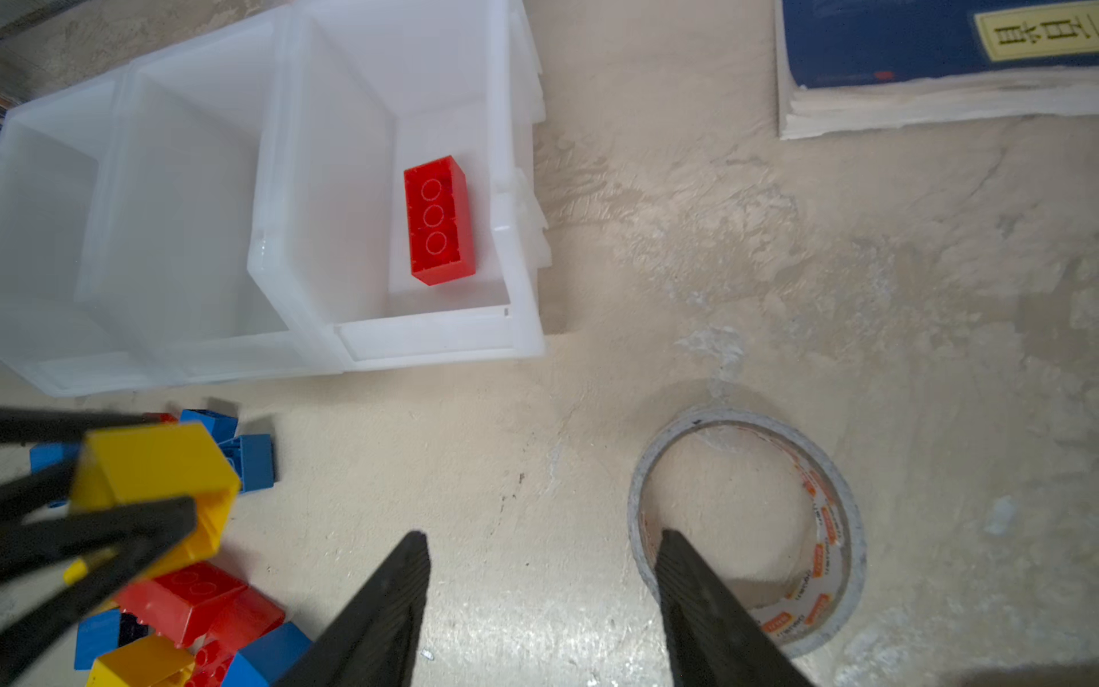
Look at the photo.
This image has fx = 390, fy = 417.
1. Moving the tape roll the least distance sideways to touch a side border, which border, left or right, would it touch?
right
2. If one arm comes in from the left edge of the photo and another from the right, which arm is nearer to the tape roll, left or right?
right
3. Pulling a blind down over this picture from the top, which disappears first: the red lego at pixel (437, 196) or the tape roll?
the red lego
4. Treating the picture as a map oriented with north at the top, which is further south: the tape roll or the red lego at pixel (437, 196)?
the tape roll
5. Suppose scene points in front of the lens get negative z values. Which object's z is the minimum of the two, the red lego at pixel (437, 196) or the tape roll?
the red lego
